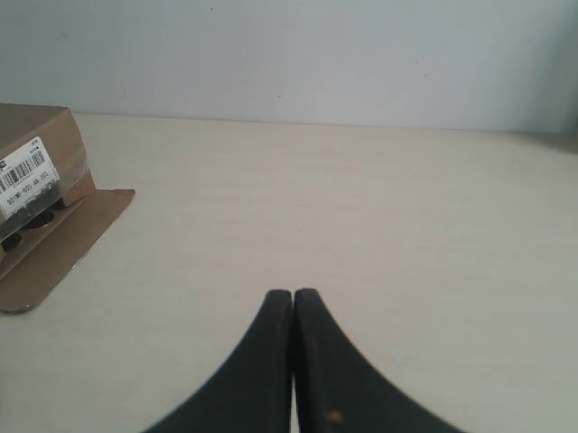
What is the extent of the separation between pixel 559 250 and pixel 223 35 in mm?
470

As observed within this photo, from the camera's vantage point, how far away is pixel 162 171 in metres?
0.55

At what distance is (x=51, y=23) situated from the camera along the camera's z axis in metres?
0.63

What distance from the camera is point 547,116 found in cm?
60.3

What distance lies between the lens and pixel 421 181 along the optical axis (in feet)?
1.72

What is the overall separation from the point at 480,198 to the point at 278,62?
1.036ft

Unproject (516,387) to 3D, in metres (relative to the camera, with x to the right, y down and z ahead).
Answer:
(0.153, 0.126, 0.300)

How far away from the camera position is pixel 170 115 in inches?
27.27

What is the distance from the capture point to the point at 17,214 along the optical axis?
384 mm

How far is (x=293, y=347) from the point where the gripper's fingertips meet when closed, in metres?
0.02

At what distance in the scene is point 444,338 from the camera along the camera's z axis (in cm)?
33.4

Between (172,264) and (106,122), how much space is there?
1.206ft

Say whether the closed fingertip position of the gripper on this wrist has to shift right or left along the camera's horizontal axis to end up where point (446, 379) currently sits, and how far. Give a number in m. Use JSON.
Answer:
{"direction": "right", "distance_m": 0.107}

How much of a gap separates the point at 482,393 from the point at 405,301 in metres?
0.09

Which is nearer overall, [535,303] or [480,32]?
[535,303]

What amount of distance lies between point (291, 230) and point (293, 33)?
0.28 metres

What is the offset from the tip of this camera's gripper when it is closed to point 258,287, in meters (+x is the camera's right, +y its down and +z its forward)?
(-0.026, 0.043, 0.262)

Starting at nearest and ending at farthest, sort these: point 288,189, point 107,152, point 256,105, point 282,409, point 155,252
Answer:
point 282,409 < point 155,252 < point 288,189 < point 107,152 < point 256,105

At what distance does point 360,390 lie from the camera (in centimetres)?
7.1

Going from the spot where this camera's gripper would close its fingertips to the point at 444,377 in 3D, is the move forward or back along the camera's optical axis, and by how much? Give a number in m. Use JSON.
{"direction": "forward", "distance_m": 0.187}

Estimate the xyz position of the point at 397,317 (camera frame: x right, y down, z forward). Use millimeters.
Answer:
(87, 94, 351)

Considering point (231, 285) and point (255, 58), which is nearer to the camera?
point (231, 285)

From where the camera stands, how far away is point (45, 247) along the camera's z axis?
0.43m

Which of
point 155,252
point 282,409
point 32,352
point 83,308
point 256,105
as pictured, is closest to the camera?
point 282,409

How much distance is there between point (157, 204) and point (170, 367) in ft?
0.71

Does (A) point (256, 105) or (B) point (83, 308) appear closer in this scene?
(B) point (83, 308)

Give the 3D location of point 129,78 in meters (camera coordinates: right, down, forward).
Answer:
(-0.234, -0.178, 0.666)
